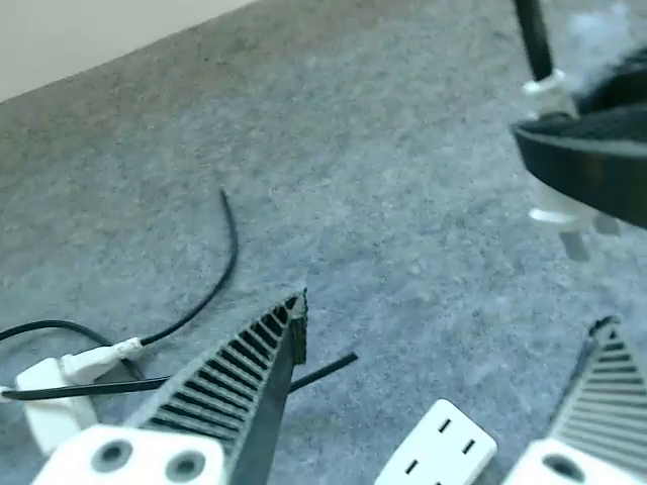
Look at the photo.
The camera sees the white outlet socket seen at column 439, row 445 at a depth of 19 cm.
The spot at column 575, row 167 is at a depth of 9 cm.
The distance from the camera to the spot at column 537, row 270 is 24 cm.
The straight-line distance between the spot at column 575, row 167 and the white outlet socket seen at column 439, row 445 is 14 cm.
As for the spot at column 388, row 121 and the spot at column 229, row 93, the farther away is the spot at column 229, row 93.
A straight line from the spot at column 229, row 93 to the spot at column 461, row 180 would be 20 cm long.
